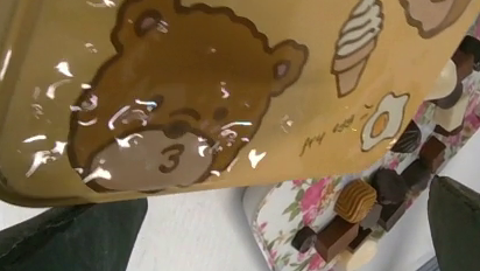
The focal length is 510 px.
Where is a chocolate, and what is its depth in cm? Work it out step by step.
Position in the image: (340, 231)
Edge pixels: (318, 253), (350, 223)
Apparent size = sqrt((350 - 318)^2 + (253 - 223)^2) = 44 px
Physical size: about 3.3 cm
Distance = focal length * physical size / apparent size = 510 * 3.3 / 44 = 38.2 cm
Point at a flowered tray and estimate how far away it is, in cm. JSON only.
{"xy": [289, 205], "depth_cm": 32.0}
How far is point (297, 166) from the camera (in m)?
0.174
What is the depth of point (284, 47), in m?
0.135
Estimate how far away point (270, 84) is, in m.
0.139
